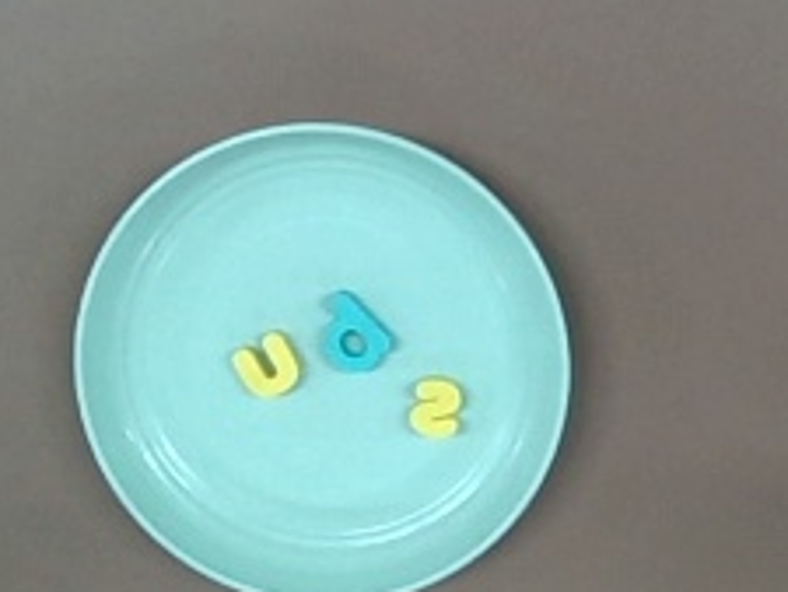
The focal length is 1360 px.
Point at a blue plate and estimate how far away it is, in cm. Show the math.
Pixel: (320, 492)
Edges: (148, 190), (495, 537)
Size in pixels = √((495 - 148)² + (537 - 190)²) = 491 px
Actual size ≈ 19.8 cm
Depth = focal length · actual size / size in pixels = 1360 · 19.8 / 491 = 54.8 cm
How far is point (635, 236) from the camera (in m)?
0.56
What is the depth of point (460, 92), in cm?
55.2
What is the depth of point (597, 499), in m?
0.57
